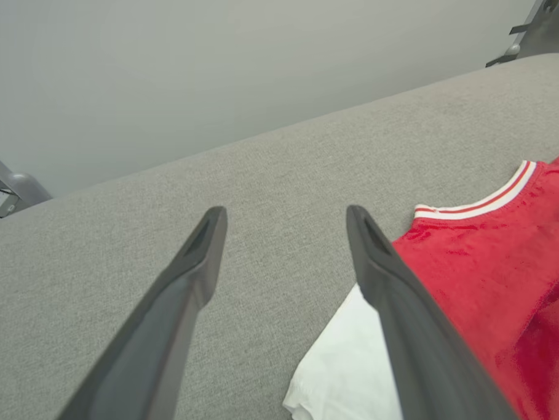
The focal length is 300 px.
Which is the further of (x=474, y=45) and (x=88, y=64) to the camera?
(x=474, y=45)

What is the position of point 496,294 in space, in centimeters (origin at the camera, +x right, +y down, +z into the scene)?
(16.4, 6.4, 22.9)

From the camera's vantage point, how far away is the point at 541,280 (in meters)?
0.23

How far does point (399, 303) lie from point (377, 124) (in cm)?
36.4

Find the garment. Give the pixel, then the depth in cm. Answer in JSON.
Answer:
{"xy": [544, 261], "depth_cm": 23.4}

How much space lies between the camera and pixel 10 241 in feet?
1.02

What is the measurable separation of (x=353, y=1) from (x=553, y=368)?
570 mm

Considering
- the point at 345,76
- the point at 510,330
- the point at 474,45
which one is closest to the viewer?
the point at 510,330

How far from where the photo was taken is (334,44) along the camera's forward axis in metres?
0.56

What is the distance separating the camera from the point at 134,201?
331 mm

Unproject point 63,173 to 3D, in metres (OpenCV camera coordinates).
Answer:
(-0.428, -0.071, 0.570)

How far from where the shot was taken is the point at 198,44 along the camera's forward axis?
1.548 ft

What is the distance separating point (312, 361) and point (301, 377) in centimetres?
1.3

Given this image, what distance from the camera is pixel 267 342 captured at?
235 millimetres

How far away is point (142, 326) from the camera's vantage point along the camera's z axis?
62mm

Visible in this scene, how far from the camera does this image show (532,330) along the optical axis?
0.21 meters

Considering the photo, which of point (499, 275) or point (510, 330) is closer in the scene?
point (510, 330)

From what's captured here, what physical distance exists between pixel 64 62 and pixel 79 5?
9.0 centimetres
